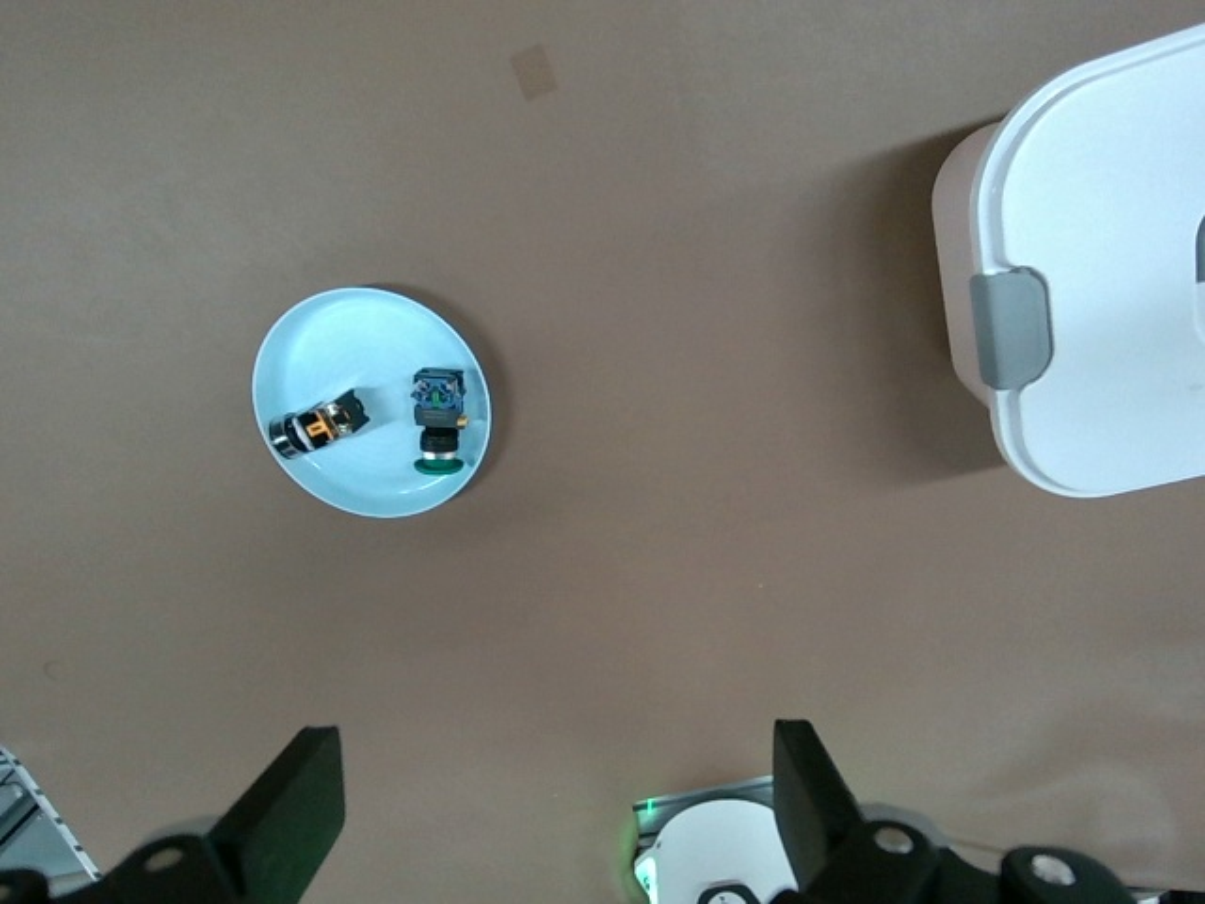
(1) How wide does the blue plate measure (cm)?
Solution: Approximately 18.5cm.
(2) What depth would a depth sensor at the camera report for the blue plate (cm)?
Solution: Approximately 55.9cm.
